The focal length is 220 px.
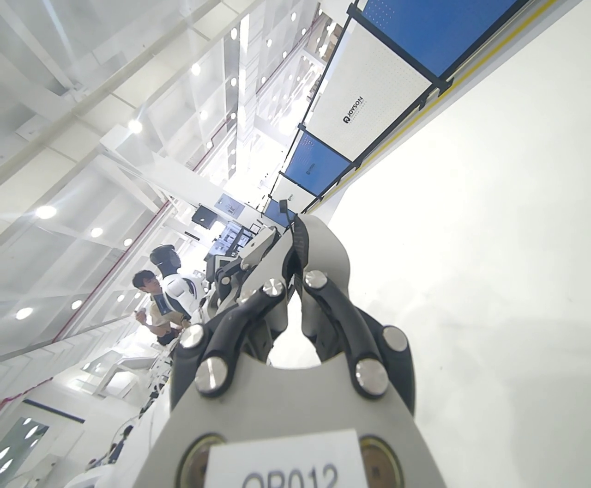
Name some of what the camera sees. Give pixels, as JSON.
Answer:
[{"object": "zip tie", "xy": [289, 218]}]

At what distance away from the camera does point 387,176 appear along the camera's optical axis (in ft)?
1.54

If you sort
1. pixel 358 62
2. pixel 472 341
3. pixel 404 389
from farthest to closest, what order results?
1. pixel 358 62
2. pixel 472 341
3. pixel 404 389

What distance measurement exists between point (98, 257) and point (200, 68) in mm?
5872

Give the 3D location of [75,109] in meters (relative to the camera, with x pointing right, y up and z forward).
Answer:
(-4.395, 2.423, 3.998)

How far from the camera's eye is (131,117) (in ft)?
14.03

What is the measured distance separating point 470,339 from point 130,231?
8.09m

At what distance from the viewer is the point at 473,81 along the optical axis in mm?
1460

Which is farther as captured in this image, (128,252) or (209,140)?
(209,140)

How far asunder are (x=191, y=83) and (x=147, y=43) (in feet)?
3.60

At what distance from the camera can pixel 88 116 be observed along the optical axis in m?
4.06

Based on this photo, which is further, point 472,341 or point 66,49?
point 66,49

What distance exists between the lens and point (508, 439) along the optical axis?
4.55 inches

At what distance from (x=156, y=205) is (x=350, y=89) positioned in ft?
21.92

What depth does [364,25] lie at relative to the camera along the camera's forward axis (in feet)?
5.78

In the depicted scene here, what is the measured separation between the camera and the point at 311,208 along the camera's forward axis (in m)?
4.61

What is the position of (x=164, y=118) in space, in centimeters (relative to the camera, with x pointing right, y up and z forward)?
(-353.1, 300.3, 540.4)

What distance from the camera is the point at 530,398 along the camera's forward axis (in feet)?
0.38
